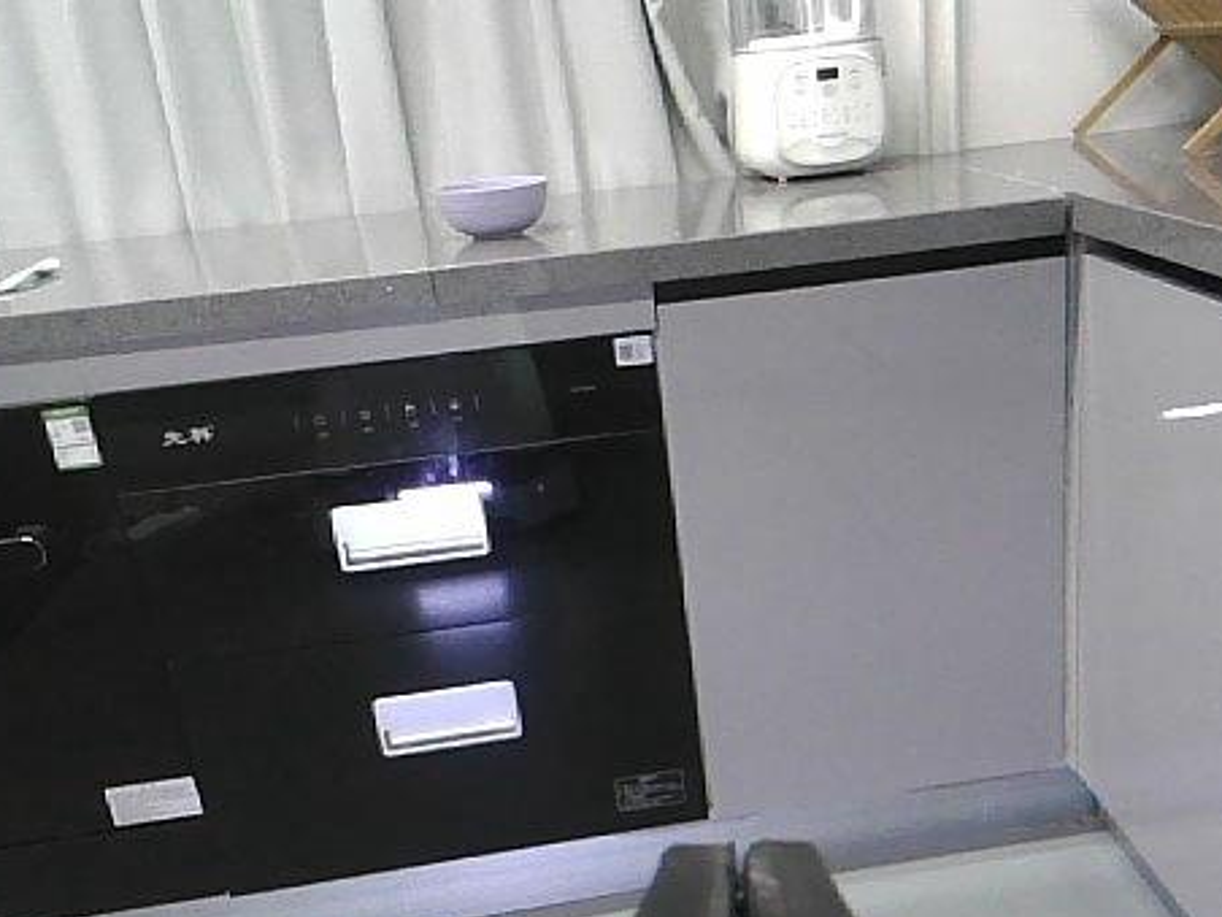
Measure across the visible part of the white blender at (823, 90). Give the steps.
Real size: about 21.3 cm
Edge pixels: (731, 90), (885, 90)
Size in pixels = 885 - 731 = 154 px
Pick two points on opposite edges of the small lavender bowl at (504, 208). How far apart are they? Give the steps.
Real size: about 11.8 cm
Edge pixels: (439, 208), (544, 208)
Size in pixels = 544 - 439 = 105 px
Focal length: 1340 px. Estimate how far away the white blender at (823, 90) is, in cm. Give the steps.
Depth = focal length * real size / size in pixels = 1340 * 21.3 / 154 = 185.3 cm
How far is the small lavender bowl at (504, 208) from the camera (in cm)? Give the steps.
Depth = focal length * real size / size in pixels = 1340 * 11.8 / 105 = 150.6 cm
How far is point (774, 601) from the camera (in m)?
1.60
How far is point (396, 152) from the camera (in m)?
1.92
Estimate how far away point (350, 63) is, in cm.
186.9
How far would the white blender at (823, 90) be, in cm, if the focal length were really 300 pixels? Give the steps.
Depth = focal length * real size / size in pixels = 300 * 21.3 / 154 = 41.5 cm
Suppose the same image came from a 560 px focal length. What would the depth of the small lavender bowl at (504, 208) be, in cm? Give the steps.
Depth = focal length * real size / size in pixels = 560 * 11.8 / 105 = 62.9 cm
